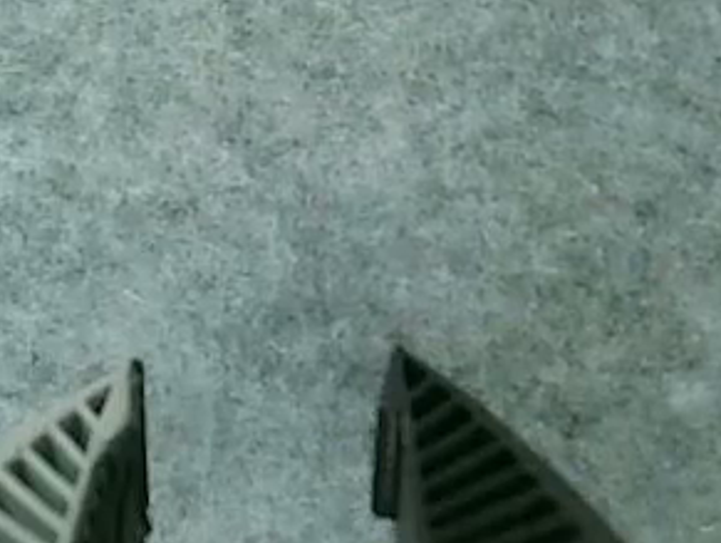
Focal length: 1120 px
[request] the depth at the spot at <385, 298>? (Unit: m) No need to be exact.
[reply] 0.20 m
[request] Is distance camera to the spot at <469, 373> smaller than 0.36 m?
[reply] yes
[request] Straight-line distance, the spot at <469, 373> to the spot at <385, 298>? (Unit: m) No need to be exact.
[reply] 0.02 m
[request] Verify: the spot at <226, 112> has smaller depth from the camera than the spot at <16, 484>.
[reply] no
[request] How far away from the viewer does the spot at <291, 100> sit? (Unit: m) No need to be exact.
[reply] 0.19 m
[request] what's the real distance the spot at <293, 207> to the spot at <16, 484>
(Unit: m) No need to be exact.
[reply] 0.10 m
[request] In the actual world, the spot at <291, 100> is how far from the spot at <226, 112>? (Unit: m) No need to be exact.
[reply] 0.01 m
